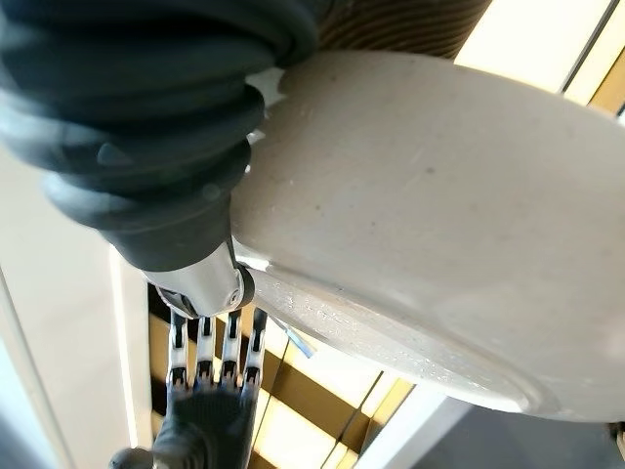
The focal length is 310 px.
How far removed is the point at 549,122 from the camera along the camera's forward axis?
0.225 feet

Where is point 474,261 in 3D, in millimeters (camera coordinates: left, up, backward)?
(-49, -3, -86)

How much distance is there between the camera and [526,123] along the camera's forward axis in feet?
0.23

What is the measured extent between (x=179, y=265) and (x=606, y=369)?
0.14 m

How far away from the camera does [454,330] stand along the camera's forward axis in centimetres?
9.4

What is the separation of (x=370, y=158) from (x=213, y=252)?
56 millimetres

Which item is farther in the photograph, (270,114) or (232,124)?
(270,114)

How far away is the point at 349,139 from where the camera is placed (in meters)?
0.08

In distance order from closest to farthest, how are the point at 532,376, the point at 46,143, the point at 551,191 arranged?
the point at 46,143, the point at 551,191, the point at 532,376

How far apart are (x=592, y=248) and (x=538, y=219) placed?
0.050ft

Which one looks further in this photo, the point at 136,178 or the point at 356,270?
the point at 356,270

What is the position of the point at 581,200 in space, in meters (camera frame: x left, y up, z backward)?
(-0.068, 0.012, -0.074)

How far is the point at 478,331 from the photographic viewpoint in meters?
0.09

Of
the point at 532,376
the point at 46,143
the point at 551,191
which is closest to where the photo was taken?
the point at 46,143

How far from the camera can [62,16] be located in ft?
0.14

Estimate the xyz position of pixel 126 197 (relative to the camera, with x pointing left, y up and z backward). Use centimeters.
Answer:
(3.6, 1.1, -6.5)

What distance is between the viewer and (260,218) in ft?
0.32

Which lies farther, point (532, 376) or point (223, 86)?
point (532, 376)

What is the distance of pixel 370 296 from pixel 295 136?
0.175 feet

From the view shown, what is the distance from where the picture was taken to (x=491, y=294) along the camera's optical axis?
0.09 metres

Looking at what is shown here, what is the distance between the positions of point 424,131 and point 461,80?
0.041 feet

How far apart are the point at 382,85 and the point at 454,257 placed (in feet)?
0.16

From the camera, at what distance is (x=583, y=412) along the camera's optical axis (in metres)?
0.12
